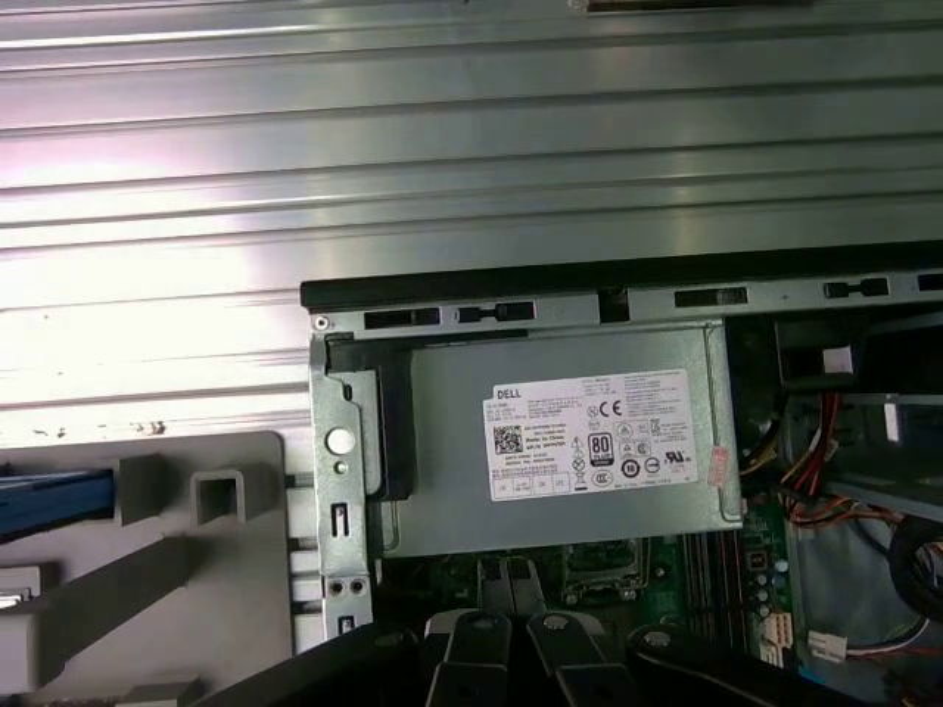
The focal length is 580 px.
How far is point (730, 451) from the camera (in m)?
0.216
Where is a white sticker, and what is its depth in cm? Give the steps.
Location: (600, 433)
Opposite edges: (486, 444), (693, 425)
Apparent span = √((693 − 486)² + (444 − 425)²) = 208 px
True span ≈ 7.7 cm
Depth = focal length × true span / apparent span = 580 × 7.7 / 208 = 21.5 cm
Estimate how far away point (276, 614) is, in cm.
35.8
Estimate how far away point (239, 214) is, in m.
0.379
